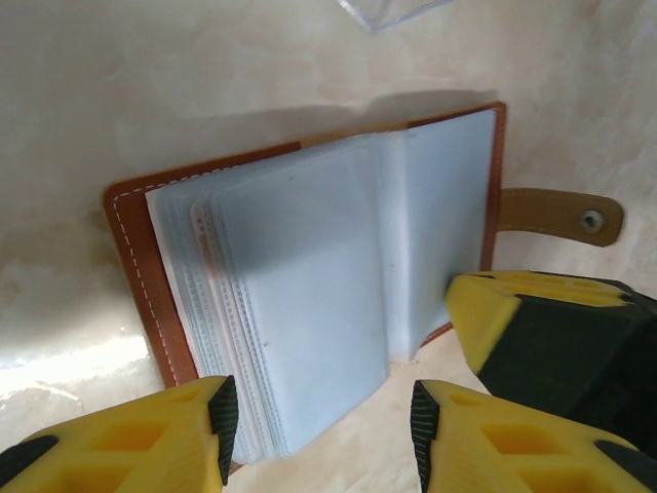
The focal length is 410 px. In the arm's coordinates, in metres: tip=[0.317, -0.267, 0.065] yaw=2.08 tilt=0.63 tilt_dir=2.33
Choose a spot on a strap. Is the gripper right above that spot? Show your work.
Strap: at (554, 216)
Where the gripper would land: (260, 338)
Error right in the image ≈ 0.133 m
Error up in the image ≈ 0.023 m
Image right, in the arm's axes = (cos(yaw), sin(yaw)) = (cos(2.08), sin(2.08)) = (-0.487, 0.873)
Image up, in the arm's axes = (-sin(yaw), cos(yaw)) = (-0.873, -0.487)
Move = error right × image right + error up × image up = 0.133 × (-0.487, 0.873) + 0.023 × (-0.873, -0.487) = (-0.085, 0.105) m
Goal = tip + move = (0.317, -0.267) + (-0.085, 0.105) = (0.232, -0.162) m
Length of the move = √((-0.085)² + 0.105²) = 0.135 m
Lined up (within 0.02 m)? 0.135 ≥ 0.02, so no
